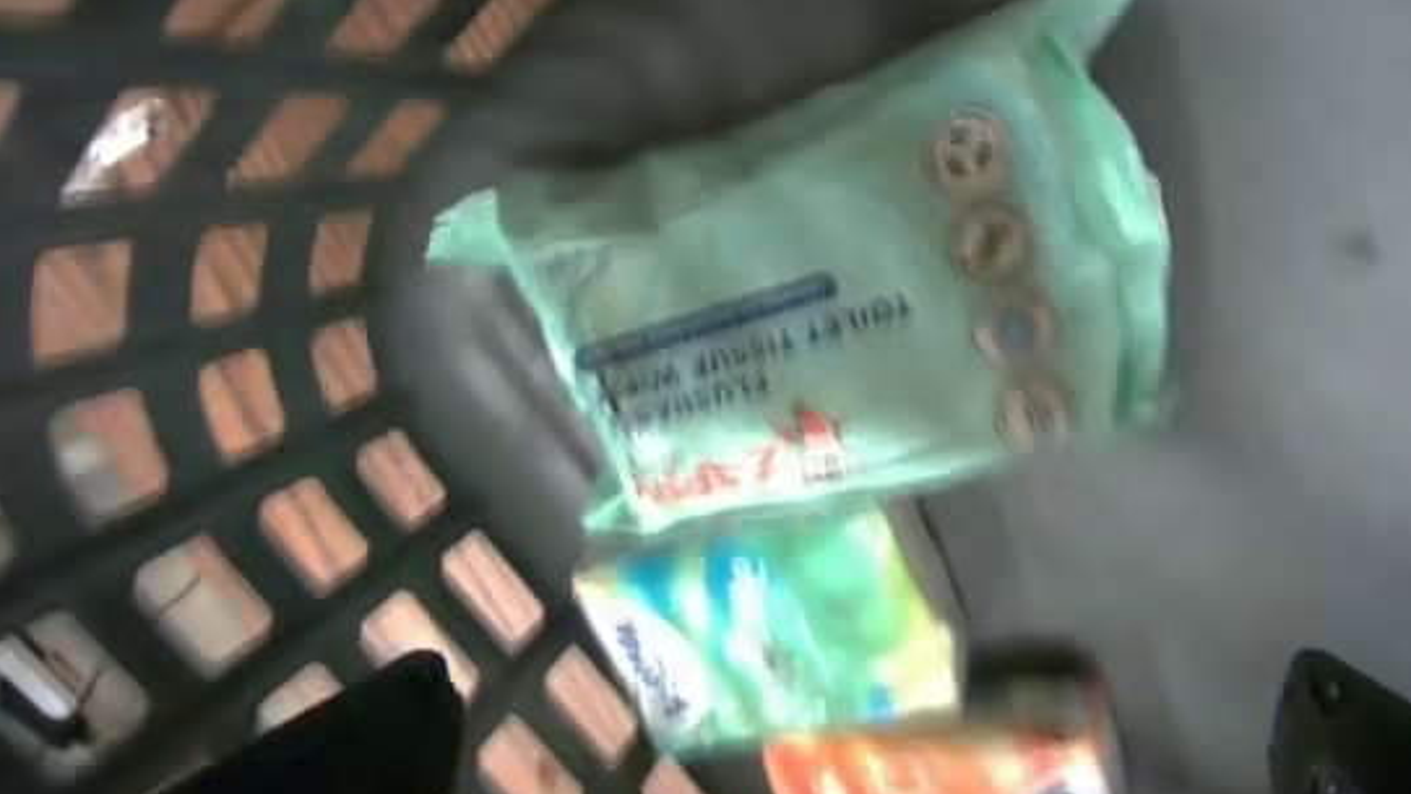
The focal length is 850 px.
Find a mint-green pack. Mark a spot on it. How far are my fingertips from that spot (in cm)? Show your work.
Where the fingertips would meet: at (821, 702), depth ≈ 9.5 cm
Mint-green pack: at (844, 295), depth ≈ 14.2 cm
Forward = object depth − fingertip depth = 14.2 − 9.5 = 4.7 cm
Right of the fingertips ≈ 0.3 cm
Down from the fingertips ≈ -5.2 cm
Distance = √(forward² + right² + down²) = √(4.7² + 0.3² + (-5.2)²) = 7.0 cm
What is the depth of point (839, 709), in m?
0.17
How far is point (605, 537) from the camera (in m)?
0.18
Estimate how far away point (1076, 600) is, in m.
0.18
